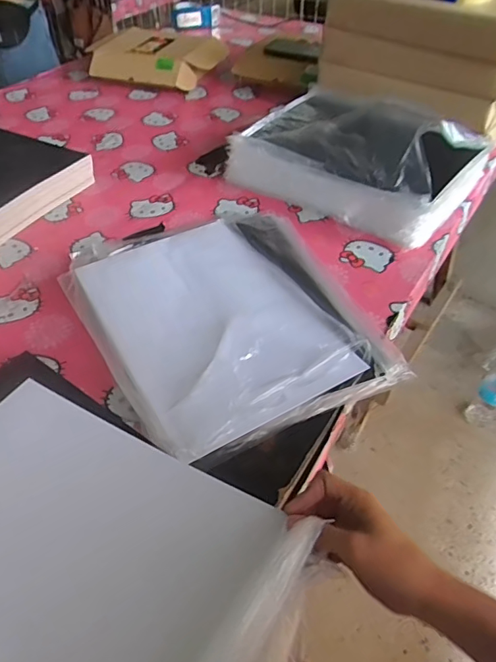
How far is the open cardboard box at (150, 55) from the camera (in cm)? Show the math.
Edge pixels: (90, 48), (218, 65)
Physical span ≈ 35.4 cm
Span in the image = √((218 − 90)² + (65 − 48)²) = 129 px
Focal length ≈ 490 px
Distance from the camera = focal length × physical span ÷ span in the image = 490 × 35.4 ÷ 129 = 134.5 cm
